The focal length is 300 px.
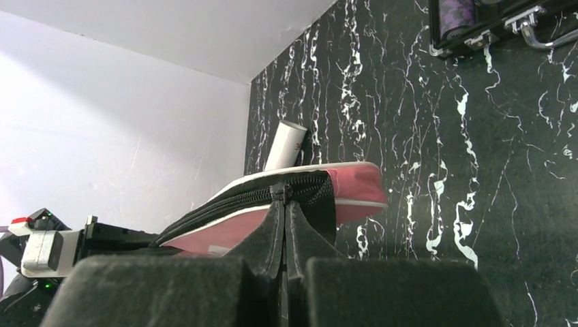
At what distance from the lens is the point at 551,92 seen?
0.30m

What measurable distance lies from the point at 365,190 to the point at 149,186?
85.1 centimetres

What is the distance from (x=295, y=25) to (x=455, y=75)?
19.29 inches

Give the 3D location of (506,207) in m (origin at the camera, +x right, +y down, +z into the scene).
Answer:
(0.236, 0.045, 0.317)

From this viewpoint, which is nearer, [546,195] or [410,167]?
[546,195]

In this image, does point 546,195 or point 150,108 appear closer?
point 546,195

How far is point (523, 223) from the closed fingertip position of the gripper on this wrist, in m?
0.29

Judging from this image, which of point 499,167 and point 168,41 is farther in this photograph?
point 168,41

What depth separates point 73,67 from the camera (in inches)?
32.31

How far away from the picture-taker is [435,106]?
41.0 centimetres

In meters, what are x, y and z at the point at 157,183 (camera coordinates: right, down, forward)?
(-0.400, 0.052, 0.893)

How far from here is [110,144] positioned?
84.2cm

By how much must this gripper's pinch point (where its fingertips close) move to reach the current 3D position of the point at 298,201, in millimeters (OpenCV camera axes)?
(6, -2, 1)

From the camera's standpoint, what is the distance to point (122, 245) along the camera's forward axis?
41.1 centimetres

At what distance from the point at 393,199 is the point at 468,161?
0.12 m

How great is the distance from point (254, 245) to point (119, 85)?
0.97 meters

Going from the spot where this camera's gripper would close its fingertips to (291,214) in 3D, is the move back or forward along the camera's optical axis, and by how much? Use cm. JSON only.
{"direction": "back", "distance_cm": 2.8}

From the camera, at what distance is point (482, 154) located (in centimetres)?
34.6

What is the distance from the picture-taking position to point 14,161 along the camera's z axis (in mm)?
729

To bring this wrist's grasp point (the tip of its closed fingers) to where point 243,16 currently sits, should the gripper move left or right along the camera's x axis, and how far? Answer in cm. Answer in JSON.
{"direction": "left", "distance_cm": 11.5}

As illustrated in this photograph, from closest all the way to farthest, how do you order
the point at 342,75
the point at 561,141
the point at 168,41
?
the point at 561,141 < the point at 342,75 < the point at 168,41

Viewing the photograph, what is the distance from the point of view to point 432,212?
390 mm

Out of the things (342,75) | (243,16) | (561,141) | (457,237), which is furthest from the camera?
(243,16)

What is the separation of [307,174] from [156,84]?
0.92 m

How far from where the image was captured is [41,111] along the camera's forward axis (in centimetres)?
77.1

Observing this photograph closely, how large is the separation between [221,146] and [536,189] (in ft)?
2.86

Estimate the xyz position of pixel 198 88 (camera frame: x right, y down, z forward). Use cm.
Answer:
(-31.1, -26.4, 99.9)
